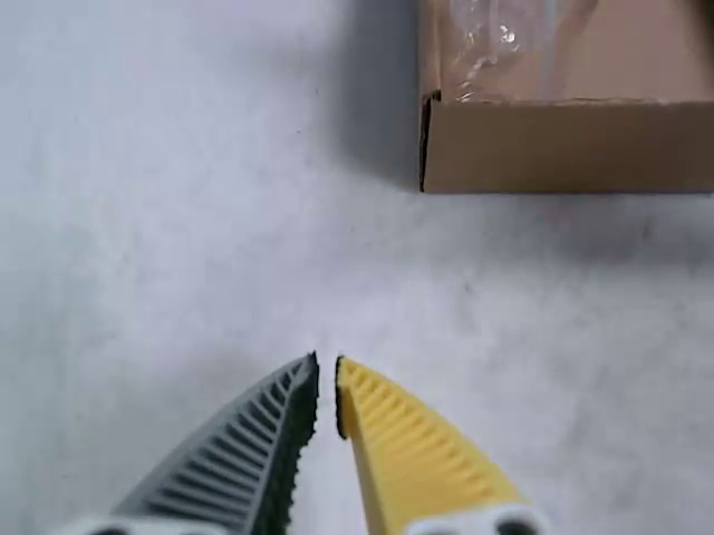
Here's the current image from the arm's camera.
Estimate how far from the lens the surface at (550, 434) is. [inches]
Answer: 5.9
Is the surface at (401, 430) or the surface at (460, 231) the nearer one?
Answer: surface at (401, 430)
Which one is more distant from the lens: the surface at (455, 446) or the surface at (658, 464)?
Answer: surface at (658, 464)
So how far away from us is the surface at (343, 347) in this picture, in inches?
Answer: 6.7
